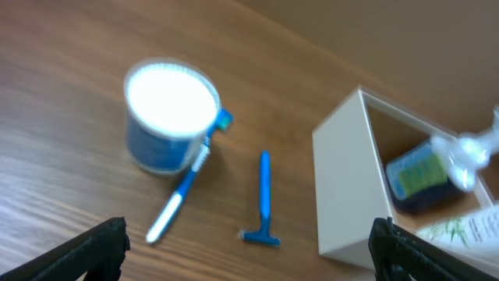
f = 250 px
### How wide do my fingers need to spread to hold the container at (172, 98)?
0.075 m

